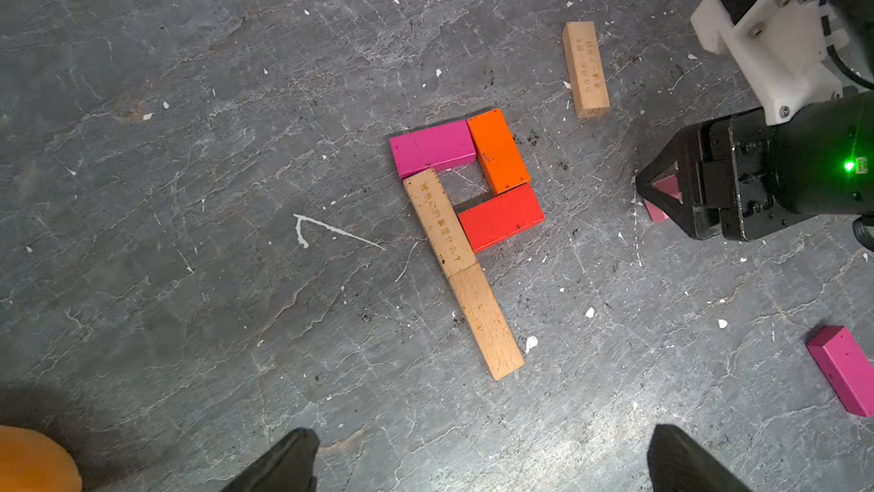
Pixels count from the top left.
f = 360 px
Input: Estimate the distance from the camera to the red block seen at (x=512, y=212).
Output: 27.0 cm
Input: how do i move the hand so it points straight at the orange block seen at (x=505, y=172), left/right and up/down
Output: 1.6 cm to the right, then 1.4 cm up
Input: What direction, left or right, puts the gripper in line with the red block seen at (x=512, y=212)?
Output: right
Input: I need the approach-axis distance from the fingertips to the orange block seen at (x=505, y=172).
Output: 20.8 cm
